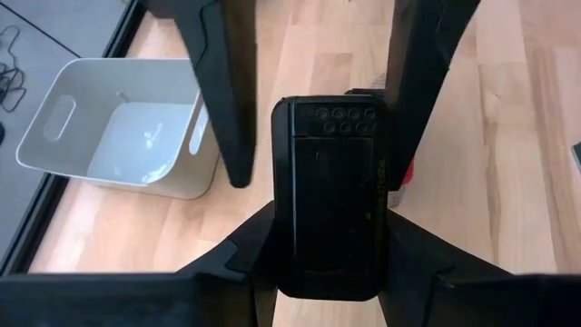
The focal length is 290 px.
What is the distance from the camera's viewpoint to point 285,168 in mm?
81

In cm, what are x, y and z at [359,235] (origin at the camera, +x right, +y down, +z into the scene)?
(1.8, 1.9, 8.0)

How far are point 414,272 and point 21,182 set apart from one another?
209.7 cm

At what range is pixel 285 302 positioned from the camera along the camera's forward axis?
0.893 ft

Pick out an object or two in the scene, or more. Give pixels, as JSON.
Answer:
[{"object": "black shaker cap", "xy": [366, 92]}]

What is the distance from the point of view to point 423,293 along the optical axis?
6.3 cm

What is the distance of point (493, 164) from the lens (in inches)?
11.08

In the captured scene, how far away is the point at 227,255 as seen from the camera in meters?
0.066

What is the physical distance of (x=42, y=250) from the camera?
13.72 inches

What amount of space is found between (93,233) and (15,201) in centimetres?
168.0

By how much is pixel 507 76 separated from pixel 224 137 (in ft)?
1.146

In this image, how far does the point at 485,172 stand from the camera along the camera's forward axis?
280mm

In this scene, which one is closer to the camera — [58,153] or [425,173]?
[425,173]

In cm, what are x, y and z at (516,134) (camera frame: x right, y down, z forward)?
(22.1, -3.1, 28.8)

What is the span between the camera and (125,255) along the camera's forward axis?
1.061 ft

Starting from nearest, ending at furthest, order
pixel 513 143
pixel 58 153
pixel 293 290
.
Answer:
pixel 293 290 < pixel 513 143 < pixel 58 153

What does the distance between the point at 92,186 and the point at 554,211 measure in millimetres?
497

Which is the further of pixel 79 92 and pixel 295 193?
pixel 79 92
